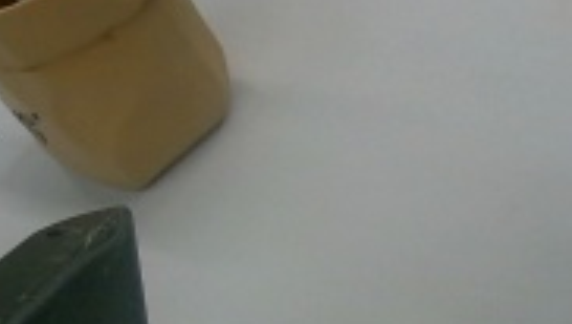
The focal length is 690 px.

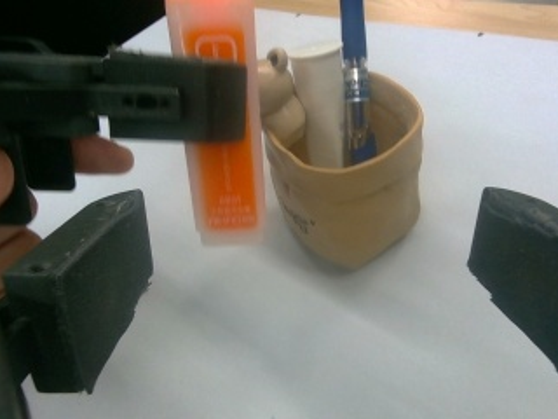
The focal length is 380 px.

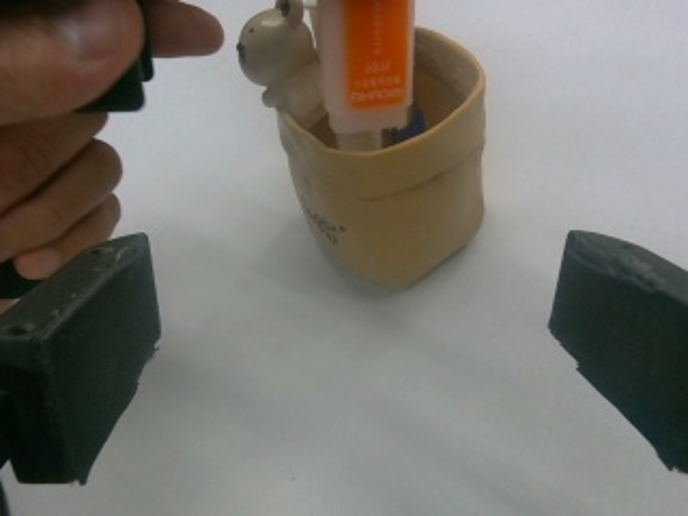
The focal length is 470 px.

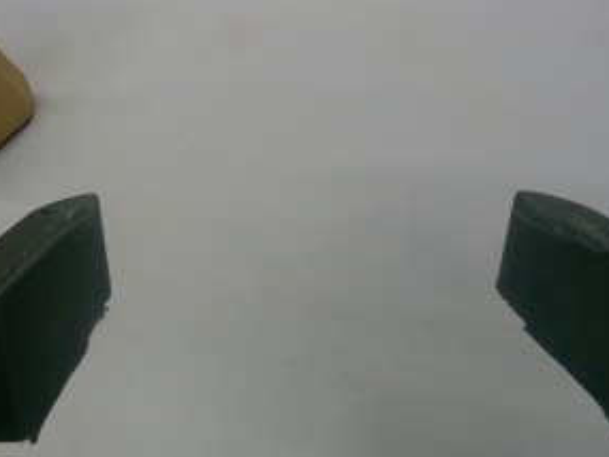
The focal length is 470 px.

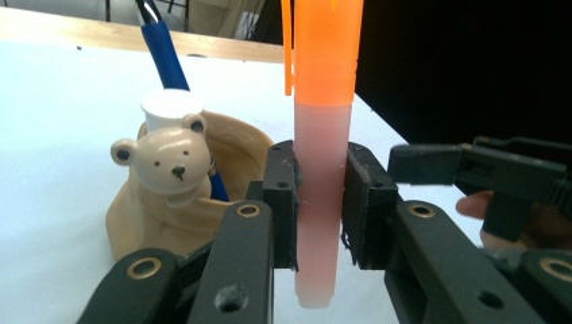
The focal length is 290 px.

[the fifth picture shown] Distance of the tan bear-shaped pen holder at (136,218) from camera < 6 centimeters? Nope.
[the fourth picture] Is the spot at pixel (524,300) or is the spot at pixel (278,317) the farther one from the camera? The spot at pixel (278,317).
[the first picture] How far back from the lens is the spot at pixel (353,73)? 26.1 centimeters.
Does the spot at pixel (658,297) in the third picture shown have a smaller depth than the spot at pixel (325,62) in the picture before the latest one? Yep.
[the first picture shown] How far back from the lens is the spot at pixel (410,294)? 18.6 centimeters.
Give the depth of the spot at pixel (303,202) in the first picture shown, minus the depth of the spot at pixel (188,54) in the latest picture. -17.9 centimeters.
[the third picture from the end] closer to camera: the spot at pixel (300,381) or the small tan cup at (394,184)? The small tan cup at (394,184).
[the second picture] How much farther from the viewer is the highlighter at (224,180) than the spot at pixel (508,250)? 4.3 centimeters.
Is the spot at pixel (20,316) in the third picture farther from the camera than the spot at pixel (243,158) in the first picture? Nope.
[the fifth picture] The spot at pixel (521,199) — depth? 15.4 centimeters.
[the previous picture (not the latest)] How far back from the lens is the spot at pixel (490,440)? 13.5 centimeters.
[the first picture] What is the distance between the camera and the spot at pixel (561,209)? 18.8 centimeters.
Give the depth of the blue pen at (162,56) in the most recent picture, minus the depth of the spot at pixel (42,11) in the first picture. -6.9 centimeters.
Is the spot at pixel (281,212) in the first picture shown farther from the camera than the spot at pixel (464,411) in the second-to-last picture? Yep.
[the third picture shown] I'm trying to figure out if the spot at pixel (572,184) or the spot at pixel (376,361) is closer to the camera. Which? The spot at pixel (376,361).
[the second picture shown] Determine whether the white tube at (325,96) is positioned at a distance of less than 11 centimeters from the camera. Nope.
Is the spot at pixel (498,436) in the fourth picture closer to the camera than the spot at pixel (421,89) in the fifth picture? Yep.
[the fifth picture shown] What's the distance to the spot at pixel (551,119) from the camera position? 73.7 centimeters.
